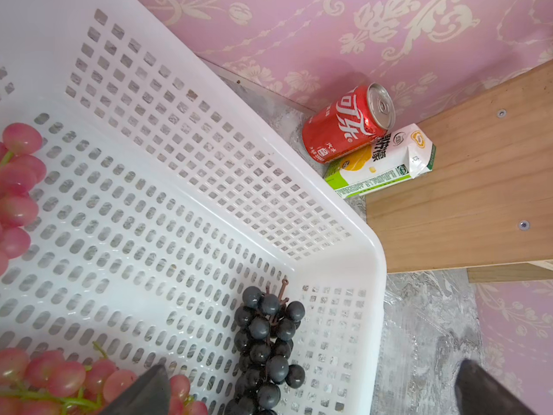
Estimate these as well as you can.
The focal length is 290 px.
Query: how much do i slide the jaws over and up or down so they're lined up on the red cola can at (346, 125)
Result: Right: 3.9 cm, up: 1.5 cm
Query: how far in front of the tool tip is the red cola can at (346, 125), along the approach
Result: 29.0 cm
Query: Depth reading at the juice carton at (384, 163)?
Result: 35.5 cm
Query: Specify the displacement of the fingertips to the white perforated basket at (153, 157), resolved along the gripper's left-right, up-down and forward-back axes.
Result: Left: 13.9 cm, up: 1.2 cm, forward: 18.4 cm
Query: What lateral correction lines the TCP up with the juice carton at (384, 163)?
Result: Right: 8.5 cm
